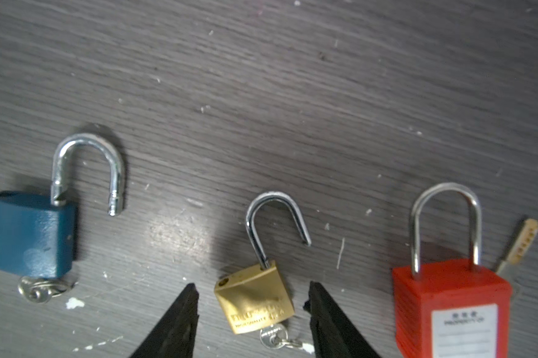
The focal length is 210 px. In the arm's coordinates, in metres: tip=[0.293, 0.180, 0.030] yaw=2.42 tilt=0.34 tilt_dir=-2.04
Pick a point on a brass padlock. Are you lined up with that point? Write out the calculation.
Brass padlock: at (256, 297)
Spot straight below the gripper: (253, 283)
Error right in the image ≈ 0.001 m
Error up in the image ≈ -0.007 m
Image right, in the arm's axes = (cos(yaw), sin(yaw)) = (cos(2.42), sin(2.42)) = (-0.751, 0.661)
Image up, in the arm's axes = (-sin(yaw), cos(yaw)) = (-0.661, -0.751)
Move = error right · image right + error up · image up = 0.001 · (-0.751, 0.661) + (-0.007) · (-0.661, -0.751) = (0.004, 0.006) m
Target = tip + move = (0.293, 0.180) + (0.004, 0.006) = (0.297, 0.186) m
Distance to move = √(0.004² + 0.006²) = 0.007 m
Lined up (within 0.02 m)? 0.007 < 0.02, so yes
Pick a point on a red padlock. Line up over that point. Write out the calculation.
Red padlock: at (449, 303)
Spot straight below the gripper: (253, 283)
Error right in the image ≈ 0.086 m
Error up in the image ≈ -0.001 m
Image right, in the arm's axes = (cos(yaw), sin(yaw)) = (cos(2.42), sin(2.42)) = (-0.751, 0.661)
Image up, in the arm's axes = (-sin(yaw), cos(yaw)) = (-0.661, -0.751)
Move = error right · image right + error up · image up = 0.086 · (-0.751, 0.661) + (-0.001) · (-0.661, -0.751) = (-0.064, 0.058) m
Target = tip + move = (0.293, 0.180) + (-0.064, 0.058) = (0.229, 0.238) m
Distance to move = √((-0.064)² + 0.058²) = 0.086 m
Lined up before the move (within 0.02 m)? 0.086 ≥ 0.02, so no
